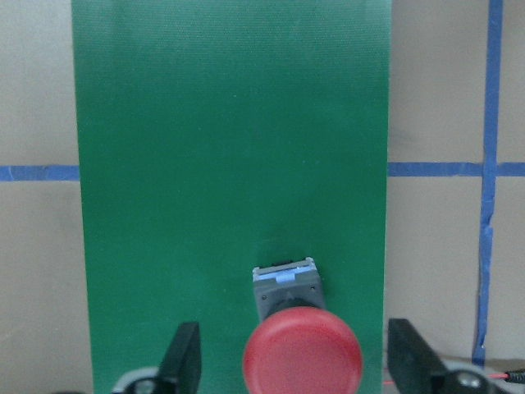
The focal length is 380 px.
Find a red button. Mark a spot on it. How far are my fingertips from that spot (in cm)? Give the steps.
Where the fingertips would meet: pixel (292, 334), depth ≈ 16.0 cm
Red button: pixel (303, 350), depth ≈ 15.9 cm
Forward = object depth − fingertip depth = 15.9 − 16.0 = -0.1 cm
Right of the fingertips ≈ 0.5 cm
Down from the fingertips ≈ 0.6 cm
Straight-line distance = √(forward² + right² + down²) = √((-0.1)² + 0.5² + 0.6²) = 0.8 cm
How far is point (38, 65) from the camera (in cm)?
24.4
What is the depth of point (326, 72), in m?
0.18
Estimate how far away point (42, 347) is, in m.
0.26
